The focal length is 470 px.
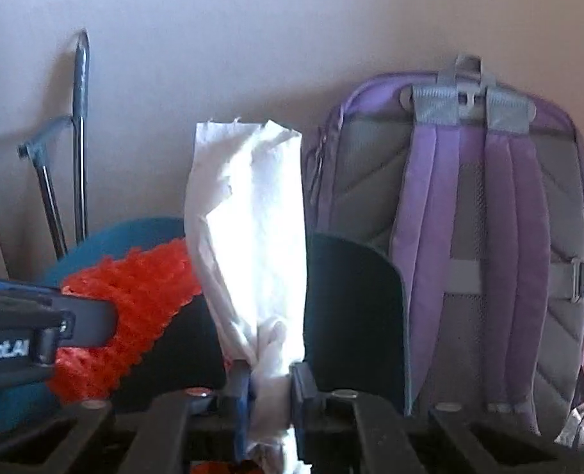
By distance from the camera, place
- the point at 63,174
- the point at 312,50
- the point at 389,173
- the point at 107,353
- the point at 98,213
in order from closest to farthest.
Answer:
the point at 107,353 → the point at 389,173 → the point at 312,50 → the point at 63,174 → the point at 98,213

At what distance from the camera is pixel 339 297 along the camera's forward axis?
34.9 cm

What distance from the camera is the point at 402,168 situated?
48.1cm

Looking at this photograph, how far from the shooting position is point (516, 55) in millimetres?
511

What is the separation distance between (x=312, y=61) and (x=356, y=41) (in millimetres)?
59

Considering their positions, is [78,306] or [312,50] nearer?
[78,306]

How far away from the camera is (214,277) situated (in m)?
0.14

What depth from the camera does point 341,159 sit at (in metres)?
0.50

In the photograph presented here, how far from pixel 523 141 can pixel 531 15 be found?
18.0 centimetres

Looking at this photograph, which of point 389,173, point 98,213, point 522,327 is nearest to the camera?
point 522,327

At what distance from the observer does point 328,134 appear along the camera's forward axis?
0.51 metres

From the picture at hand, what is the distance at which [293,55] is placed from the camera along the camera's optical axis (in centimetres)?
54.5

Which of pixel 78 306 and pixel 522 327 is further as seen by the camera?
pixel 522 327

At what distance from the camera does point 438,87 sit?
0.48m

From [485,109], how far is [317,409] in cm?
46.1

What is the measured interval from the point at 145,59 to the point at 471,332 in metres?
0.50

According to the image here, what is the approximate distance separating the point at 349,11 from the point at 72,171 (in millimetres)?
414

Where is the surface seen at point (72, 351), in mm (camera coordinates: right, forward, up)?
(-82, 161, -42)

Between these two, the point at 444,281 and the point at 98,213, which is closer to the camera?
the point at 444,281

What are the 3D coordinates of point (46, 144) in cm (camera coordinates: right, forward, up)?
(-32.7, 57.1, 12.7)

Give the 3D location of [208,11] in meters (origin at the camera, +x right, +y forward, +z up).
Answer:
(-0.098, 0.527, 0.274)

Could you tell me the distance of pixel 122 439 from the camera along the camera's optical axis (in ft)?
0.26

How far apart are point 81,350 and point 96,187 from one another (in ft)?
1.76
